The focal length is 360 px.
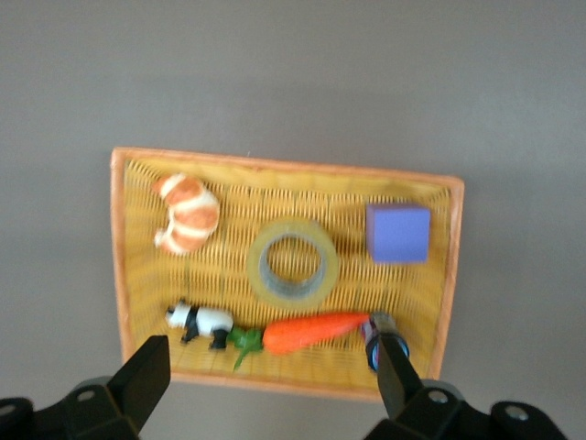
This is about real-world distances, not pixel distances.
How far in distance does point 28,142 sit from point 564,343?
0.770 m

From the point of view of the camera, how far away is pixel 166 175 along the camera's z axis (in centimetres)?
43.2

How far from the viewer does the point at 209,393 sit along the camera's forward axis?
0.522 metres

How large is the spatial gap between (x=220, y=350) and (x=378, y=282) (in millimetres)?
231

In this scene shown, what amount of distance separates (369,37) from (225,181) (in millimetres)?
245

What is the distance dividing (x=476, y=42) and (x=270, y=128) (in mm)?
265

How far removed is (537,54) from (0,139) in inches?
26.67

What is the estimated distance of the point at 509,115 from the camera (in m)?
0.432

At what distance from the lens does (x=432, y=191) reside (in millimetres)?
407

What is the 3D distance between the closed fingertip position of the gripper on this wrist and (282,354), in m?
0.336

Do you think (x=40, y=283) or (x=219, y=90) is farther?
(x=40, y=283)

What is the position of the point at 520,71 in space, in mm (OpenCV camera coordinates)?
(269, -183, 422)

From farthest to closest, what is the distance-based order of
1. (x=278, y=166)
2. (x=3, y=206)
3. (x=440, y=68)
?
(x=3, y=206)
(x=440, y=68)
(x=278, y=166)

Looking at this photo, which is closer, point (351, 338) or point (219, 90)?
point (219, 90)

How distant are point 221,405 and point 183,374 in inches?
4.51

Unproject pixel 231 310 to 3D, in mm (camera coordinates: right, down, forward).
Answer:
(-90, 119, 491)

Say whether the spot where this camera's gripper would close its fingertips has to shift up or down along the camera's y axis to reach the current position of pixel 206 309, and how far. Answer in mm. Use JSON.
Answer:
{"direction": "down", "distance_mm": 52}

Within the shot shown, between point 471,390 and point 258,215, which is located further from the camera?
point 471,390

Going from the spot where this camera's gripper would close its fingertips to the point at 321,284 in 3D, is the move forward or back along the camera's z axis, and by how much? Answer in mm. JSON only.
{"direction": "forward", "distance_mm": 269}

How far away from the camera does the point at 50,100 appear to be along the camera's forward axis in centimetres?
44.4

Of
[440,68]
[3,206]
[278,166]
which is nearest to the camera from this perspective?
[278,166]

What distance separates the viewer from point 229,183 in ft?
1.483

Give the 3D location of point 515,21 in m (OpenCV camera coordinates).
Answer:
(0.257, -0.236, 0.411)

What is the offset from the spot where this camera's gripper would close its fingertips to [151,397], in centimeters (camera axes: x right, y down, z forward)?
(-4.4, 0.3, -3.2)

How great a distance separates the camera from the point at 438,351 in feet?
1.397

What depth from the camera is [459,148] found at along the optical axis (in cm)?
44.2

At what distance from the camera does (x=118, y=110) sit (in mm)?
445
